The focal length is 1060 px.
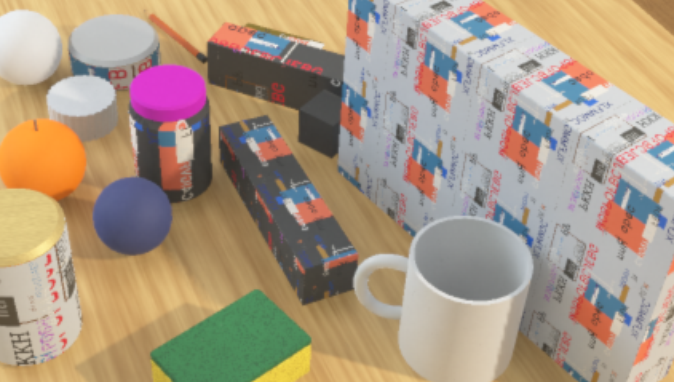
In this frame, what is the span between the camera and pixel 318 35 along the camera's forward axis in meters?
1.07

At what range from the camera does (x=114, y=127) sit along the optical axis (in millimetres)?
943

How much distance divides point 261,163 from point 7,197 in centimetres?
21.9

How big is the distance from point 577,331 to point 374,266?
148 mm

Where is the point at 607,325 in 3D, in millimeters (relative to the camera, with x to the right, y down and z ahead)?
(180, 90, 709)

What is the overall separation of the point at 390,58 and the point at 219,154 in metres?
0.20

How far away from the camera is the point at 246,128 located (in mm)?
890

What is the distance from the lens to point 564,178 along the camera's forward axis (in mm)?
685

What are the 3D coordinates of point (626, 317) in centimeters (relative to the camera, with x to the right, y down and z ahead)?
(18.8, 8.2, 69.0)

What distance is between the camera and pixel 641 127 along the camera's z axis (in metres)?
0.66

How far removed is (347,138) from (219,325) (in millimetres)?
220

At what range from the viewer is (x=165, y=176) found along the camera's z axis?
849 mm

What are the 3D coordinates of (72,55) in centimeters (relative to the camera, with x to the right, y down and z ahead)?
(-24.4, -12.5, 97.2)

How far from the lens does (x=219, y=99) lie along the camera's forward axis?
98.3 centimetres

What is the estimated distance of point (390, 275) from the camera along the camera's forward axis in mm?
828

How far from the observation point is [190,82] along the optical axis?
0.83 m
